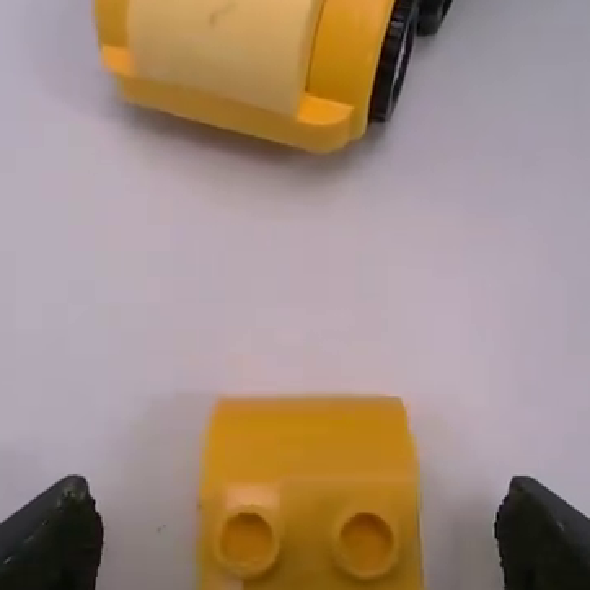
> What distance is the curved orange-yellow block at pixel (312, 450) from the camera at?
0.093m
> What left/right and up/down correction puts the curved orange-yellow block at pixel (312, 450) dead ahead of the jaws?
0.003m right and 0.010m up
